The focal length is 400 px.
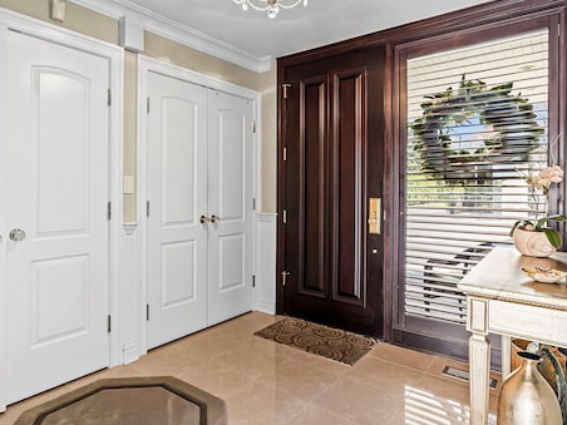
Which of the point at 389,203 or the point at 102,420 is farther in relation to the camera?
the point at 389,203

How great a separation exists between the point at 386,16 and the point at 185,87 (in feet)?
5.36

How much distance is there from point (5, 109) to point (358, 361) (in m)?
2.77

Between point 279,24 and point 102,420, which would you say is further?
point 279,24

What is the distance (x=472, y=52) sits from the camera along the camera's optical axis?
2975 mm

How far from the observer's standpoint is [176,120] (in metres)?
3.17

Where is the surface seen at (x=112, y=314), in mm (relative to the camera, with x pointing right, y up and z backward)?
(-1203, -713, -2700)

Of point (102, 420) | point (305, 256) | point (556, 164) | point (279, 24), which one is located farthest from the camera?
point (305, 256)

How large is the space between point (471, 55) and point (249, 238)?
239 cm

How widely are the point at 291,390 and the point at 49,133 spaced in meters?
2.17

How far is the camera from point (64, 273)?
7.94 feet

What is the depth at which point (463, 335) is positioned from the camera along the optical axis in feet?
9.83

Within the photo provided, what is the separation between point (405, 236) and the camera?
323 cm

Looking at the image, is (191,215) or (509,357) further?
(191,215)

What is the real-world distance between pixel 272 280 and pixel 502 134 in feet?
7.54

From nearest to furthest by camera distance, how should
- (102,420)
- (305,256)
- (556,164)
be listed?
(102,420) < (556,164) < (305,256)

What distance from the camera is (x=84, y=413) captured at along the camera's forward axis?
211 centimetres

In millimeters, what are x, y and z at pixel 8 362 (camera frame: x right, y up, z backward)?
(-1567, -857, -2137)

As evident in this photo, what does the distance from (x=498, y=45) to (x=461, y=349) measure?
7.02 ft

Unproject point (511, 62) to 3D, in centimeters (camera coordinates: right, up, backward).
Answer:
(151, 101, -283)

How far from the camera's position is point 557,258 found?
2100 mm

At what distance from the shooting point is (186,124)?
10.7 feet

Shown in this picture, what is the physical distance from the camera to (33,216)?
2.25m
